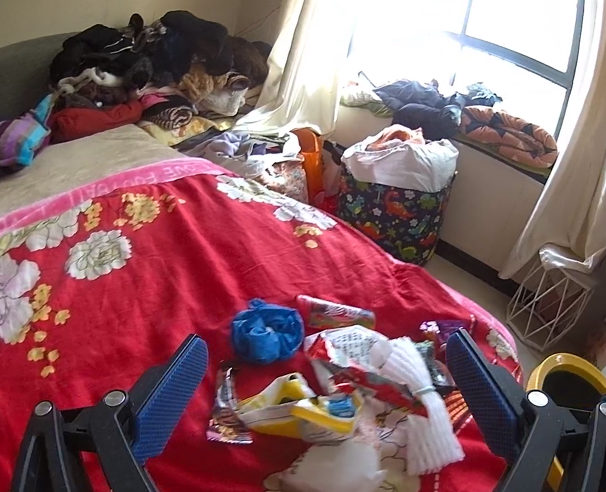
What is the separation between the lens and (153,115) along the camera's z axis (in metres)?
1.332

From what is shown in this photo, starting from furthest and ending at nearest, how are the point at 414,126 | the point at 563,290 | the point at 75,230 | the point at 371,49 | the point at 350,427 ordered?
the point at 371,49, the point at 414,126, the point at 563,290, the point at 75,230, the point at 350,427

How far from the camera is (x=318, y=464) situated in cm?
15.6

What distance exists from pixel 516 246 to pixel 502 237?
14.0 cm

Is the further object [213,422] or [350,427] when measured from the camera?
[213,422]

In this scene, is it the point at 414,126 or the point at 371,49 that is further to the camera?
the point at 371,49

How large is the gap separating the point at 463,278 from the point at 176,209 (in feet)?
5.036

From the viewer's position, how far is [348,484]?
0.146 meters

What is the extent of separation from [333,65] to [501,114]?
109.2 centimetres

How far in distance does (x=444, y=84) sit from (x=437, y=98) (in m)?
0.324

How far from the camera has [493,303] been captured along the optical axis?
133.1cm

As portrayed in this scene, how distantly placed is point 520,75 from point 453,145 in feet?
2.580

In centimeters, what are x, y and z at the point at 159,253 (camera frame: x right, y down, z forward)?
(-20.6, 0.8, 38.6)

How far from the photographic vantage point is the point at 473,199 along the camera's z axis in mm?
1379

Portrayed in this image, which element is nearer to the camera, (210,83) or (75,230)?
(75,230)

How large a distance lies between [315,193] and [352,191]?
0.444m

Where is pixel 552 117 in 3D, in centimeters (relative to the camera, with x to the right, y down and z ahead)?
(147.4, -80.8, 115.5)

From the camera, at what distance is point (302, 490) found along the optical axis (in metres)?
0.150

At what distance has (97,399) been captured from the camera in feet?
0.611

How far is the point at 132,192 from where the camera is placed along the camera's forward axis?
486 millimetres

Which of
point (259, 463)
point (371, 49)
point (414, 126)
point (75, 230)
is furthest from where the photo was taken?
point (371, 49)

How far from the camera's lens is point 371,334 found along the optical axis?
0.839 feet

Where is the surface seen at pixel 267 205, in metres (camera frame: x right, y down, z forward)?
(-0.069, -0.078, 0.565)
